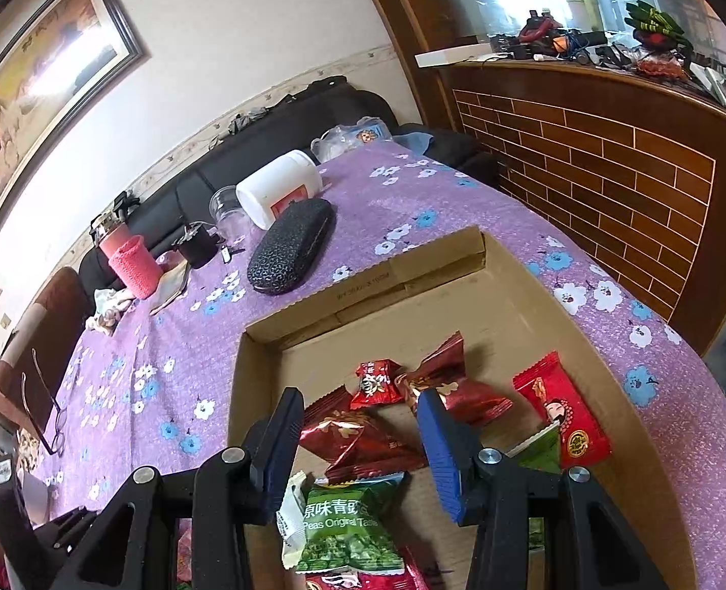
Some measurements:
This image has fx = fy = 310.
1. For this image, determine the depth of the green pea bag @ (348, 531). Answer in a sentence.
The z-distance from the camera to the green pea bag @ (348, 531) is 0.114 metres.
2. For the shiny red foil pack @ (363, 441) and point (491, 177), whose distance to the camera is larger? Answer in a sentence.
Comparing the shiny red foil pack @ (363, 441) with point (491, 177), the object at greater depth is point (491, 177).
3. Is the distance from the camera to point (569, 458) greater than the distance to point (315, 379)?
no
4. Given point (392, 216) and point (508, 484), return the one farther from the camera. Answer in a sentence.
Comparing point (508, 484) and point (392, 216), the more distant object is point (392, 216).
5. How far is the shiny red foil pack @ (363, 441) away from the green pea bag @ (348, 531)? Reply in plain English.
Straight-line distance, the shiny red foil pack @ (363, 441) to the green pea bag @ (348, 531): 0.048 metres.
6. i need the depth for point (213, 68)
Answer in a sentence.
Seen from the camera, point (213, 68) lies at a depth of 1.122 metres.
